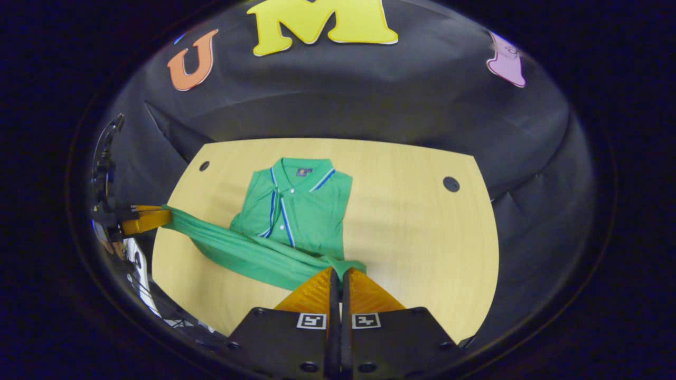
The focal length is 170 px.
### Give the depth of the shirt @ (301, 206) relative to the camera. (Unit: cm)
Roughly 38.2 cm

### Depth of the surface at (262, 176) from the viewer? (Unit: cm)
Roughly 43.9 cm

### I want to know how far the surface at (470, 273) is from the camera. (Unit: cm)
Roughly 26.2 cm

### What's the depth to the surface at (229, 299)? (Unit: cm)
Roughly 25.0 cm

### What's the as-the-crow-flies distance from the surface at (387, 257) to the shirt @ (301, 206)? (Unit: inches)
Roughly 9.0 in

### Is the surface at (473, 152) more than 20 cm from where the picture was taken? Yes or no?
Yes

